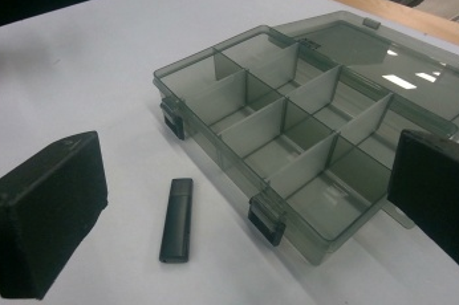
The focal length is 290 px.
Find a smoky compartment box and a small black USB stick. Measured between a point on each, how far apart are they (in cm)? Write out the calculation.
Smoky compartment box: pixel (289, 139), depth ≈ 24.3 cm
Small black USB stick: pixel (177, 219), depth ≈ 19.3 cm
Difference across the image ≈ 10.2 cm
Depth difference = 24.3 - 19.3 = 5.0 cm
Total distance = √(difference across the image² + depth difference²) = √(10.2² + 5.0²) = 11.4 cm
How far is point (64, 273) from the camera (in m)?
0.182
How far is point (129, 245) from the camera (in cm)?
19.2
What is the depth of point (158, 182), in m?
0.224
